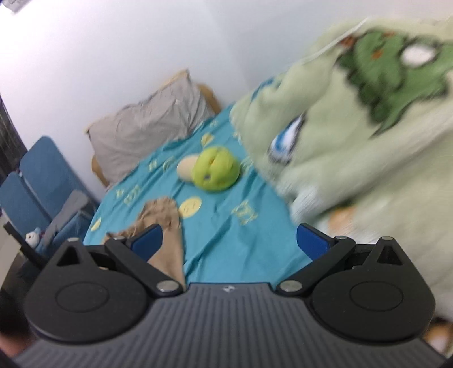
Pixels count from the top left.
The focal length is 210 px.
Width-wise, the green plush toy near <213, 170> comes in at 11.0cm.
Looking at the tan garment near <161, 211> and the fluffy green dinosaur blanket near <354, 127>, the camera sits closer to the fluffy green dinosaur blanket.
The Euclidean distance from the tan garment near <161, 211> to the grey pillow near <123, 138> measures 68.3cm.
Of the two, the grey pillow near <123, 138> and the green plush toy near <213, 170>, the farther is the grey pillow.
